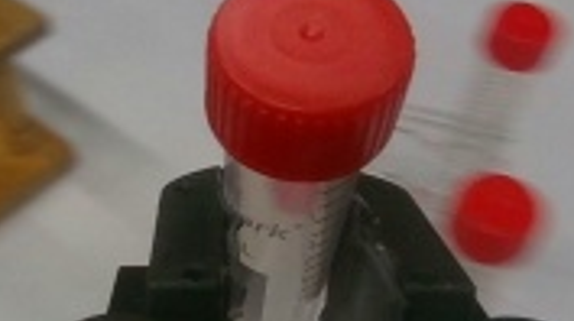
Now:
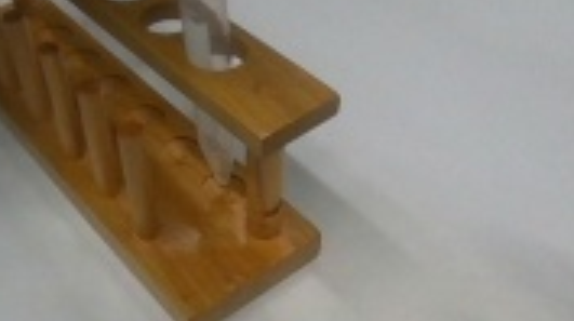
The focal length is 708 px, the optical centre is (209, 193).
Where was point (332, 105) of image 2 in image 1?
[41, 26]
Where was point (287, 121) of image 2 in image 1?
out of view
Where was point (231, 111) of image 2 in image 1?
out of view
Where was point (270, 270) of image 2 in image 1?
[28, 181]
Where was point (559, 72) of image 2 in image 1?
out of view
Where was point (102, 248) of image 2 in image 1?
out of view
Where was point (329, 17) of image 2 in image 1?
out of view
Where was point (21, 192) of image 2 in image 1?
out of view
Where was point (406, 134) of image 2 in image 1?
[159, 52]
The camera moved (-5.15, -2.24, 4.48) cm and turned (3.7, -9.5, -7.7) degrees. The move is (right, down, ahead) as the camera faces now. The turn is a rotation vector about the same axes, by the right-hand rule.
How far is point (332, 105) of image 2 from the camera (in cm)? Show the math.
Same point in image 1: (41, 26)
Lens distortion: small
Corrected for the turn = (41, 26) rotated by (-3.7, 9.5, 7.7) degrees = (182, 64)
Disparity in x = 182 − 332 = -150 px
Pixels from centre = 182 − 209 = -27 px
Depth = (focal length × move right − pixels from centre × move ahead) ÷ disparity = (708 × (-5.15) − (-27) × 4.48) ÷ (-150) = (-3646.2 − (-120.96)) ÷ (-150) = -3525.24 ÷ (-150) = 23.5 cm
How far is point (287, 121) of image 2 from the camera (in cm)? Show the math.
Same point in image 1: out of view, so can't triangulate
Depth by eye ≈ 22.8 cm
